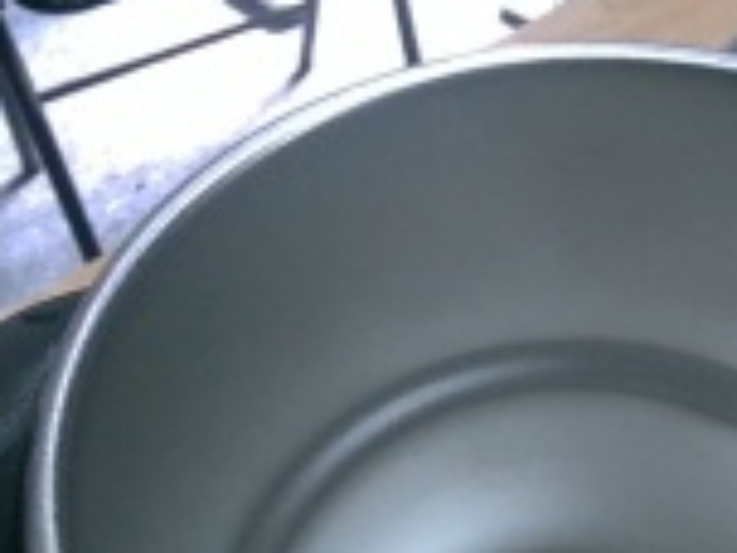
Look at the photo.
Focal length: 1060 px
Based on this photo, what's the distance between the point at (676, 429) and the point at (385, 36), in inches? Straight line: 62.6 inches.
distance camera the point at (681, 482)
Use inches. The camera is 3.9 inches from the point at (681, 482).
Depth reading at the point at (288, 21), in inches? Approximately 65.1 inches.
Say how far the point at (109, 186) is from the point at (516, 463). Use inches. The distance is about 54.8 inches.
What distance is the point at (109, 186) from the camera at, in inches? Close to 56.8 inches.
The point at (676, 429) is how far from the camera, in inches? 3.9 inches, roughly.
